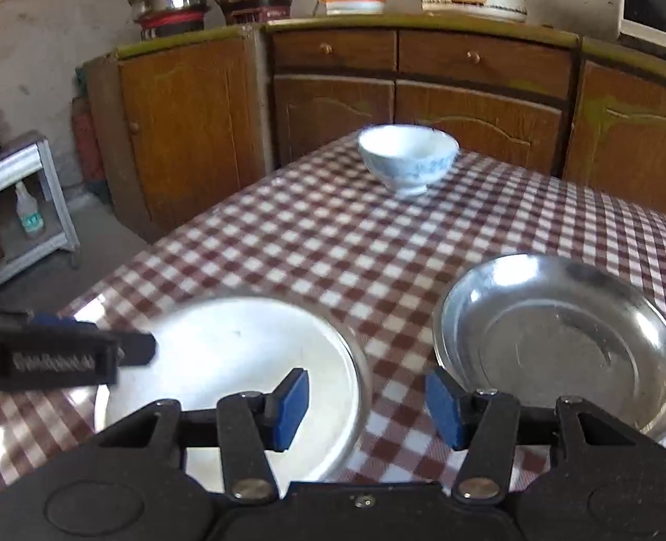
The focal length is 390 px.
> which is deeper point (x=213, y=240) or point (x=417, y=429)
Point (x=213, y=240).
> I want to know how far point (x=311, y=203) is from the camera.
47.6 centimeters.
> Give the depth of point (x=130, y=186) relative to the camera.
116.9 centimeters.
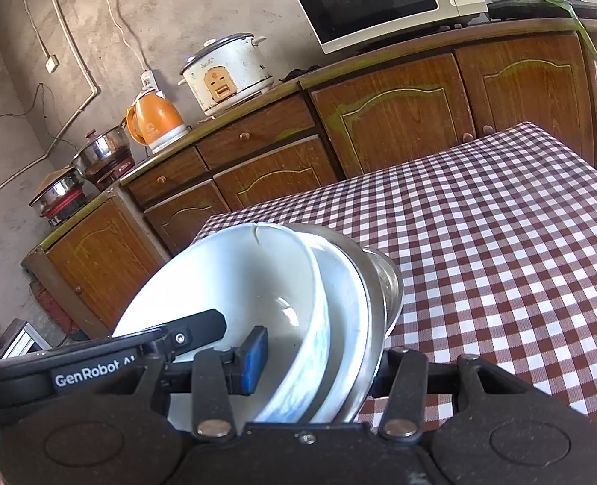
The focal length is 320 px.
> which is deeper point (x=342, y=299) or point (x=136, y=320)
Point (x=136, y=320).
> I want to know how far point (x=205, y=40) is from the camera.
112.7 centimeters.
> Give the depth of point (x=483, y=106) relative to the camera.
61.8 centimeters.
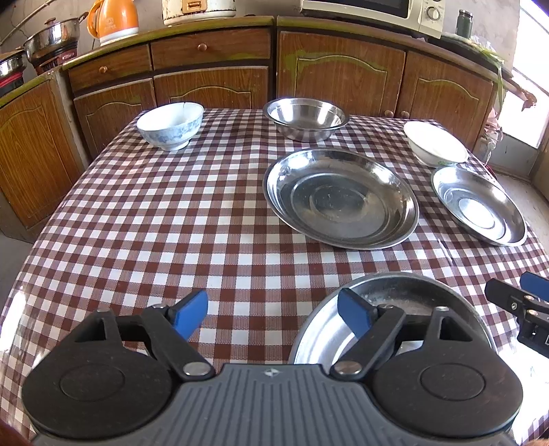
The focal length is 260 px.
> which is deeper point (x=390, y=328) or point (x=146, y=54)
Point (x=146, y=54).
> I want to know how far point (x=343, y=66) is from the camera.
59.2 centimeters.
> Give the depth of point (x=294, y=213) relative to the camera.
32.2 centimeters.
